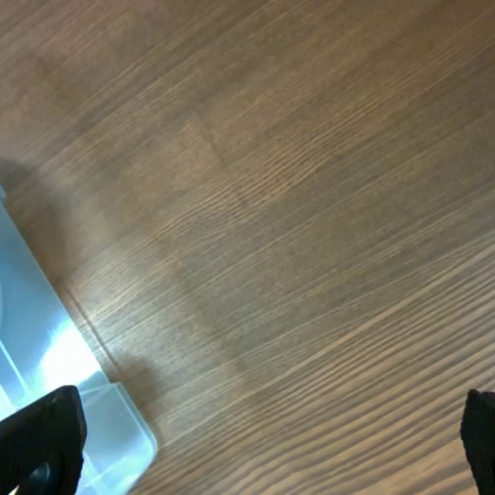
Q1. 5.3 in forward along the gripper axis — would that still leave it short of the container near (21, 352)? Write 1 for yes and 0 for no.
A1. 1

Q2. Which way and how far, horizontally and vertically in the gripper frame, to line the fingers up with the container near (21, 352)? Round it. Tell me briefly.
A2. Go 0.18 m to the left and 0.12 m down.

